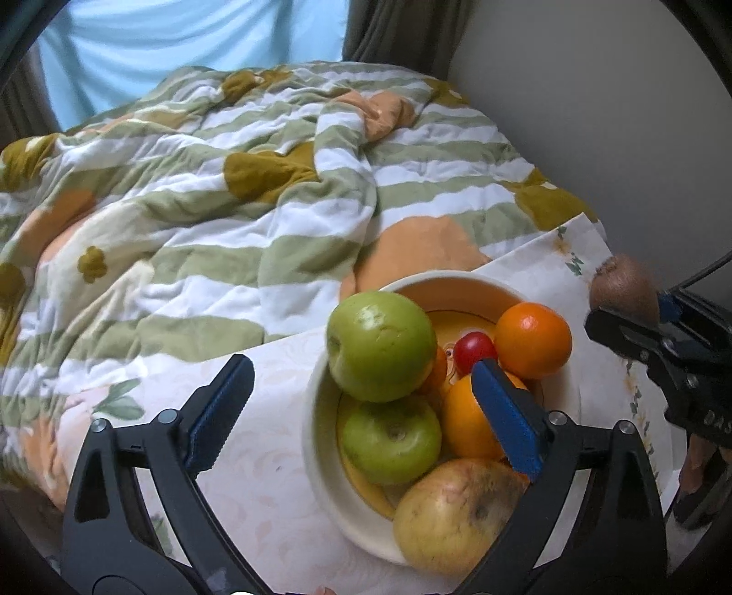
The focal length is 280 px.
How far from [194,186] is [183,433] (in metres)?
0.48

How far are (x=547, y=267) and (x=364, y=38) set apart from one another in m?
1.12

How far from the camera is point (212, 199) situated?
421mm

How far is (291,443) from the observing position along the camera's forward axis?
5.95 inches

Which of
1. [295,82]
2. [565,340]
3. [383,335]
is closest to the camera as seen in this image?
[383,335]

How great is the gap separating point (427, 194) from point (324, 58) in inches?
38.67

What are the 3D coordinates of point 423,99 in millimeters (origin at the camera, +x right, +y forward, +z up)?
(177, 704, 538)

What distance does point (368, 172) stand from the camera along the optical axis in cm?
50.1

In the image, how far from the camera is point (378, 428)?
4.74 inches

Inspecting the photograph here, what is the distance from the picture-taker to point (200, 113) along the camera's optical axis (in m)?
0.56

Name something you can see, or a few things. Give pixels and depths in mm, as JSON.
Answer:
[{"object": "rumpled green-striped quilt", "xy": [229, 183], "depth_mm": 423}, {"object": "yellowish apple", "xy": [453, 515], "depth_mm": 84}, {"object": "small red fruit", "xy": [476, 350], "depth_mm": 169}, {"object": "cream bowl", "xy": [320, 462], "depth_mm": 123}]

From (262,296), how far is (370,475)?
0.936 ft

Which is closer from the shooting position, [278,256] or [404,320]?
[404,320]

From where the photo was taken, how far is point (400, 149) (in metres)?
0.60

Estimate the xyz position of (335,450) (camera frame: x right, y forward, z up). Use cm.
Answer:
(-1.7, 14.2, -9.9)

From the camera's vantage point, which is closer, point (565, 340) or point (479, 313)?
point (565, 340)

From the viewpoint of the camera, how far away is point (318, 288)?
1.150ft

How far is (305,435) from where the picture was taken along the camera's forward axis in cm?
12.6
